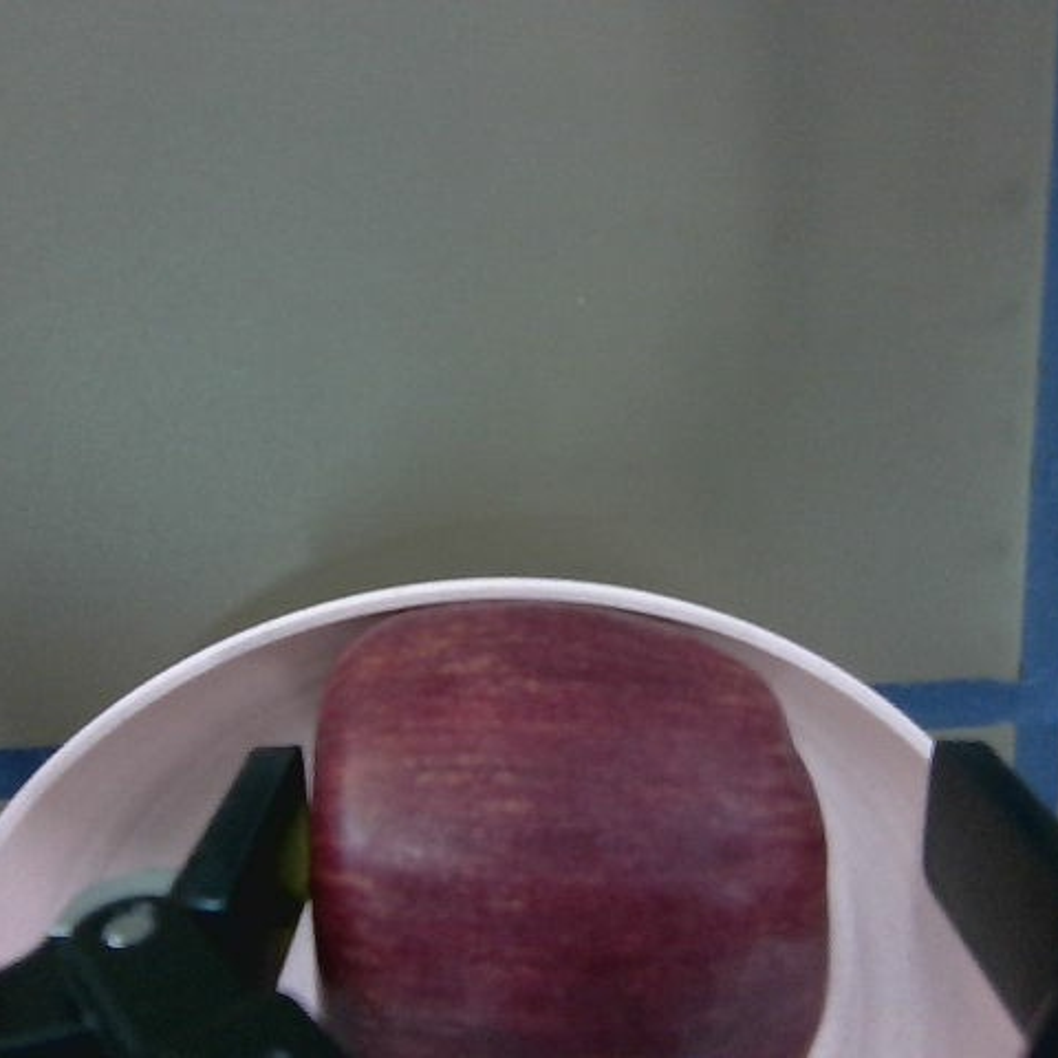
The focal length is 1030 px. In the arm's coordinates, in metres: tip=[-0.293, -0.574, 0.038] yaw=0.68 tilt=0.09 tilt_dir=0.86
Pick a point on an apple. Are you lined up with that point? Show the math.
Apple: at (565, 838)
Where the gripper would land: (614, 775)
Gap right in the picture ≈ -0.010 m
Gap up in the picture ≈ 0.008 m, after correcting for the viewing angle (in raw pixels, the point is below the landing spot)
Picture right, in the arm's axes = (cos(yaw), sin(yaw)) = (cos(0.68), sin(0.68)) = (0.778, 0.629)
Picture up, in the arm's axes = (-sin(yaw), cos(yaw)) = (-0.629, 0.778)
Move = gap right · picture right + gap up · picture up = -0.010 · (0.778, 0.629) + 0.008 · (-0.629, 0.778) = (-0.013, 0.000) m
Target = tip + move = (-0.293, -0.574) + (-0.013, 0.000) = (-0.306, -0.574) m
Length of the move = √((-0.013)² + 0.000²) = 0.013 m
Lined up (within 0.02 m)? 0.013 < 0.02, so yes
